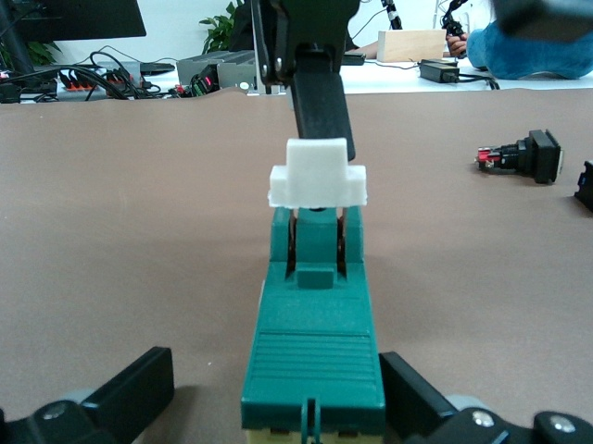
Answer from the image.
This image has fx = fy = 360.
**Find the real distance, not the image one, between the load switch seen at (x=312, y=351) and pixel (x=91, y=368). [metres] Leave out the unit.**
0.100

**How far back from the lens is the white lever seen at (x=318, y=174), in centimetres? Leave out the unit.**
14.0

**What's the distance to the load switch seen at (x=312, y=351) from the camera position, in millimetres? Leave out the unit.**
119

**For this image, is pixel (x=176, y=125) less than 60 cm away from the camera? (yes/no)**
Yes

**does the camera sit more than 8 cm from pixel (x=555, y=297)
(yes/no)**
Yes

